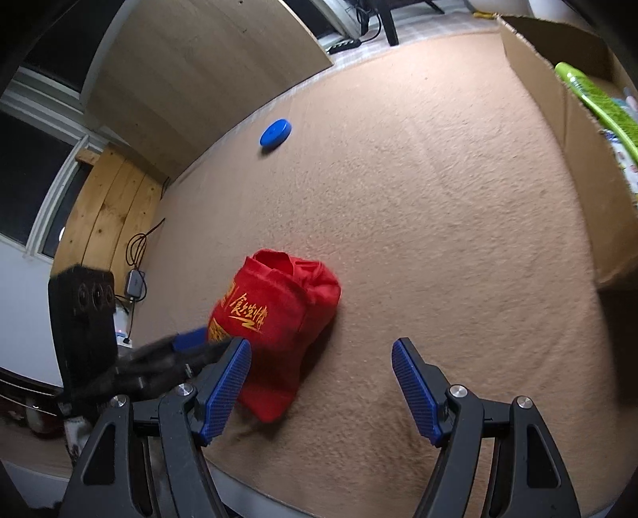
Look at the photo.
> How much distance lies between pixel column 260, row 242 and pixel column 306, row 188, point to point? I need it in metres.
0.071
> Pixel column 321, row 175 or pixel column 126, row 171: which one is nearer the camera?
pixel column 321, row 175
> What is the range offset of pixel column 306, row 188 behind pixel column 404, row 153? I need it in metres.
0.054
